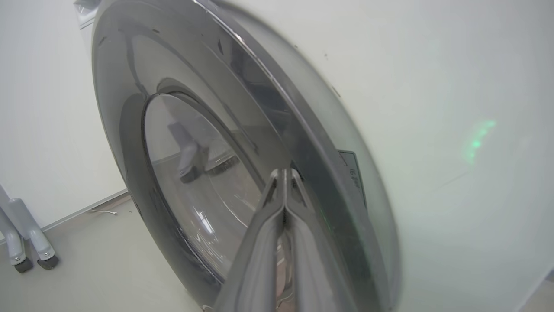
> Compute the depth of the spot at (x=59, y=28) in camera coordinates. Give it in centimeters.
Approximately 75.4 cm.
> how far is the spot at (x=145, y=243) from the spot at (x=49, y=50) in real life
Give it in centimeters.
I get 83.9 cm.
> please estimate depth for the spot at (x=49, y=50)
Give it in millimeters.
The camera is 756 mm from the spot at (x=49, y=50).
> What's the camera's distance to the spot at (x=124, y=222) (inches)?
That's 39.1 in.
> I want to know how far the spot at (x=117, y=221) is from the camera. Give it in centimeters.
About 100.5 cm.
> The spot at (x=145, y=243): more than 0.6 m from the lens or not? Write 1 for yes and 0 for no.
1
